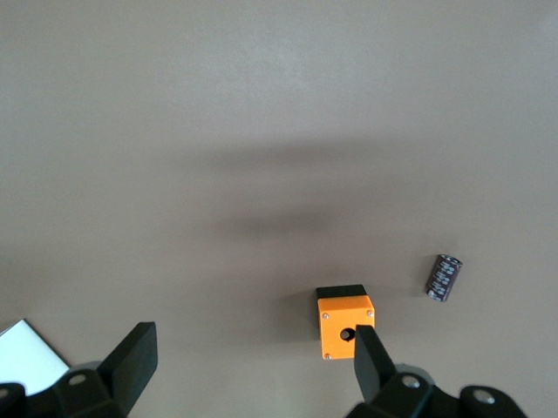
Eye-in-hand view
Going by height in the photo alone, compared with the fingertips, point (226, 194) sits higher.
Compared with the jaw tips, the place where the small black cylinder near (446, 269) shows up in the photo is higher.
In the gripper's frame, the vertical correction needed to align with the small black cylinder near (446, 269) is 5.8 centimeters down.
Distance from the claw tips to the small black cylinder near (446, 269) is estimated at 39.0 centimeters.
